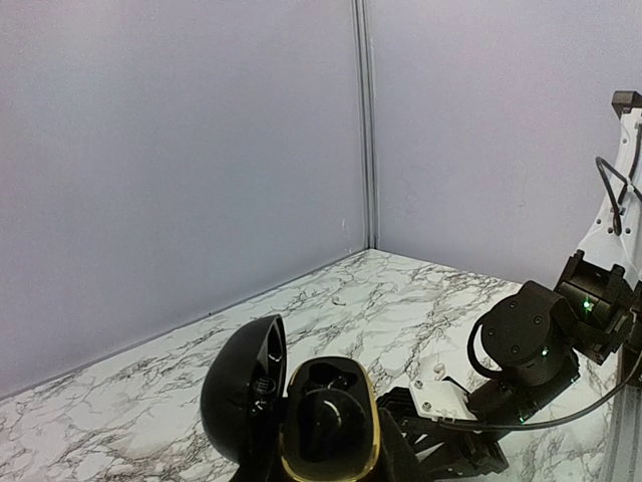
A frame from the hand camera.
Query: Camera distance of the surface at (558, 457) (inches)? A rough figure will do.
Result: ~11 in
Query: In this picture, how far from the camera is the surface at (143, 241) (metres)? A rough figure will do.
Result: ~0.57 m
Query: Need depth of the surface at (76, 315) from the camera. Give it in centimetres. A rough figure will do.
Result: ~49 cm
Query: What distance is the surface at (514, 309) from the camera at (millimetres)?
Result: ~223 mm
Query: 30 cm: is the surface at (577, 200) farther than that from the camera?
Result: Yep
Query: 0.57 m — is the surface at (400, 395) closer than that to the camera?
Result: Yep
